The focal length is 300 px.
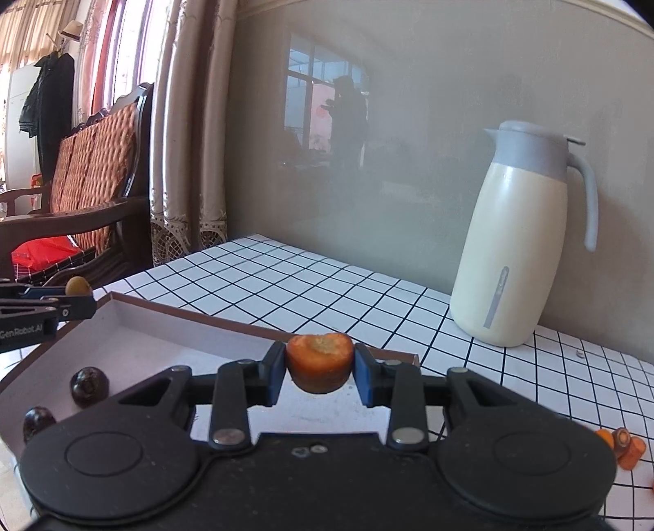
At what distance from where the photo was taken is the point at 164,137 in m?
0.549

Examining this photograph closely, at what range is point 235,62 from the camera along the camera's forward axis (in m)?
0.580

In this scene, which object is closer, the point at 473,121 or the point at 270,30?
the point at 473,121

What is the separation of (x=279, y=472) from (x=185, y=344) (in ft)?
0.925

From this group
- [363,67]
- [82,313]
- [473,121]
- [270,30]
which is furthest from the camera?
[270,30]

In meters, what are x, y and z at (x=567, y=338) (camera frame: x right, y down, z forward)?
(0.383, 0.093, 0.353)

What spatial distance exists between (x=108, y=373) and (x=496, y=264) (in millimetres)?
433

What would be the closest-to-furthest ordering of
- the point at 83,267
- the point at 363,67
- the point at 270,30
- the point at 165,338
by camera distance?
1. the point at 165,338
2. the point at 363,67
3. the point at 270,30
4. the point at 83,267

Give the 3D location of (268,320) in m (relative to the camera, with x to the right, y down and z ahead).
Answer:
(-0.064, 0.052, 0.365)

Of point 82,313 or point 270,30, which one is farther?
point 270,30

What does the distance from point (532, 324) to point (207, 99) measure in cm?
71.2

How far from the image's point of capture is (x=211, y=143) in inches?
22.92

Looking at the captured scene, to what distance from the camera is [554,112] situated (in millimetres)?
299

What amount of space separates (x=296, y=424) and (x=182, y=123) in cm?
61.7

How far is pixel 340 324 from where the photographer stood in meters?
0.372

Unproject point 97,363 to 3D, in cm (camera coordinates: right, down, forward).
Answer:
(-23.1, 8.9, 24.6)

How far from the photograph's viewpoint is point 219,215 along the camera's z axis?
0.665 m

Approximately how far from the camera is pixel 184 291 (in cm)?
40.9

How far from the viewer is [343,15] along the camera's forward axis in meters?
0.418

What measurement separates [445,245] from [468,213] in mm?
66

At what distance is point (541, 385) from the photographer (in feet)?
0.882

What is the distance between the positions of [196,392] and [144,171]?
789mm

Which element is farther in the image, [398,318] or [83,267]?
[83,267]
